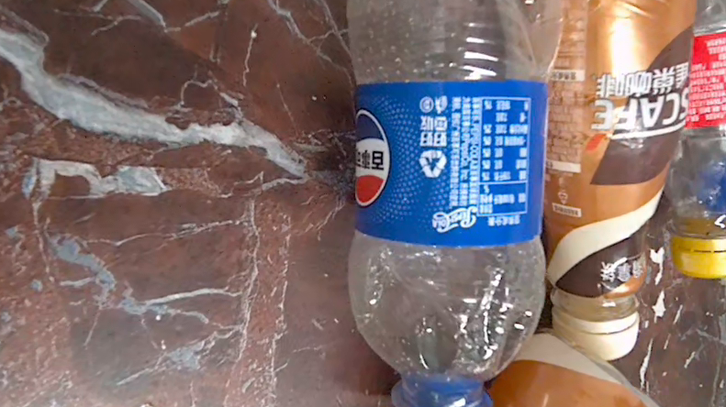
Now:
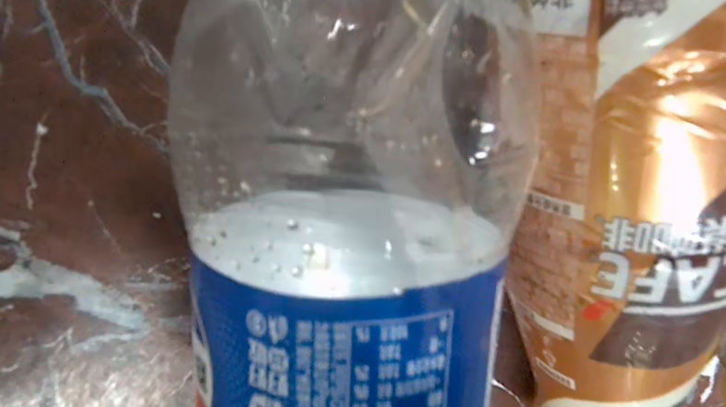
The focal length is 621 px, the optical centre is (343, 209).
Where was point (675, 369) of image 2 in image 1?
[642, 186]
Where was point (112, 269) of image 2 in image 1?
[287, 133]
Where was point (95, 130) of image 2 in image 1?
[282, 37]
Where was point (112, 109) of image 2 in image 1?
[292, 25]
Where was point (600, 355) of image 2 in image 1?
[598, 178]
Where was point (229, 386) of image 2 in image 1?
[405, 153]
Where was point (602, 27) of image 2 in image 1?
out of view
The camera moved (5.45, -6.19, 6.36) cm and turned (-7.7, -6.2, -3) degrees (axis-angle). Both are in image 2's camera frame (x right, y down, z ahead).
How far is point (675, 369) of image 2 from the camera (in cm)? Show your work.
Same point in image 1: (642, 186)
Lens distortion: small, but non-square pixels can throw off triangulation
Estimated depth ~ 13.4 cm
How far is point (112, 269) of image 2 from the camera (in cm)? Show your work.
Same point in image 1: (287, 133)
Lens distortion: small
With the camera's turn undone = (287, 133) rotated by (7.7, 6.2, 3) degrees = (360, 46)
Disparity in x = 360 - 112 = 248 px
Pixels from centre = 360 - 343 = 17 px
Depth = (focal length * move right - pixels from centre * move ahead) / disparity = (621 * 5.45 - 17 * 6.36) / 248 = (3384.45 - 108.12) / 248 = 3276.33 / 248 = 13.2 cm
